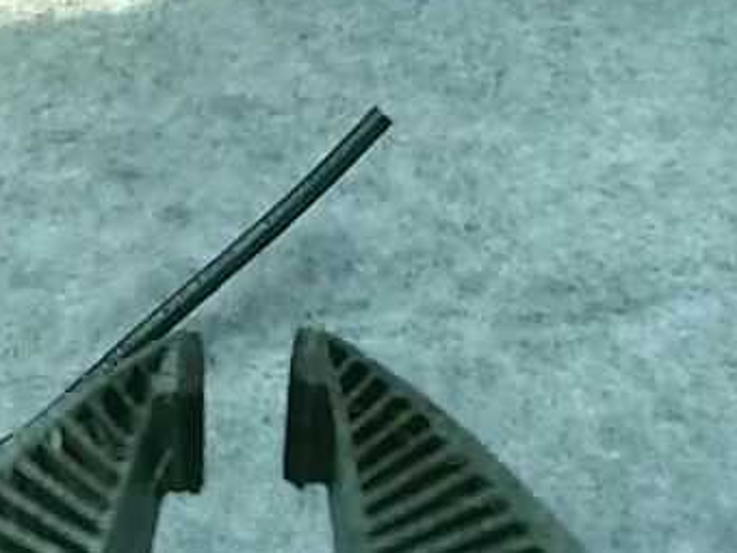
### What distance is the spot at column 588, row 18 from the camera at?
Roughly 22.7 centimetres.

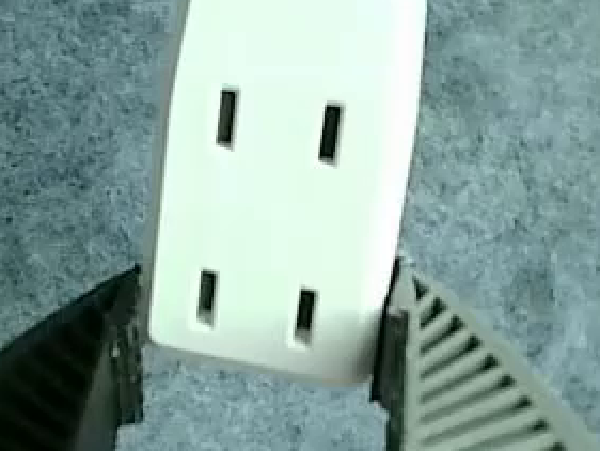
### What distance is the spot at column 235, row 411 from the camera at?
Roughly 21.3 centimetres.

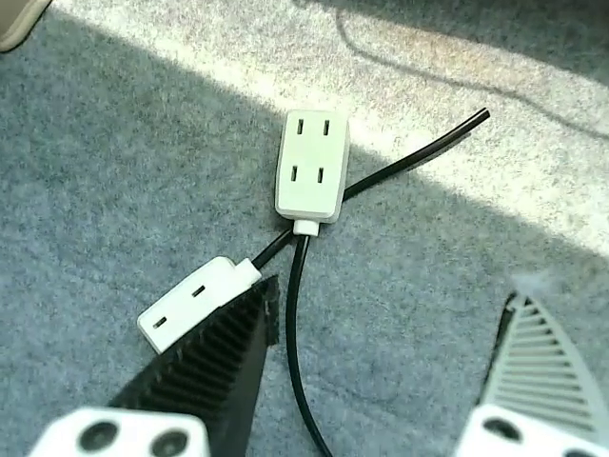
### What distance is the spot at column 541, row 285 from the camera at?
Roughly 19.8 centimetres.

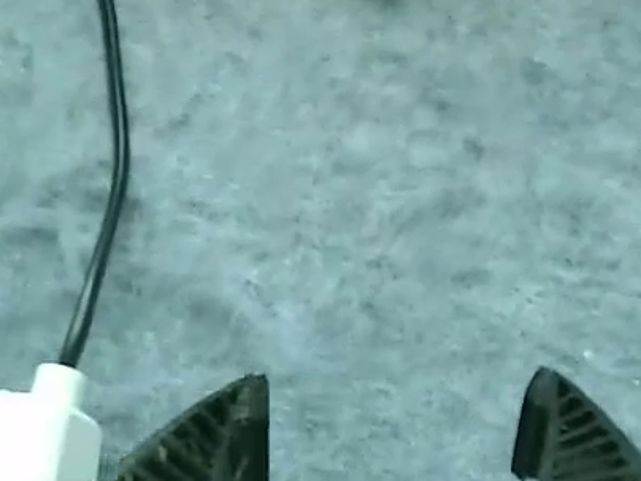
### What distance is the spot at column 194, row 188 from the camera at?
Roughly 18.9 centimetres.

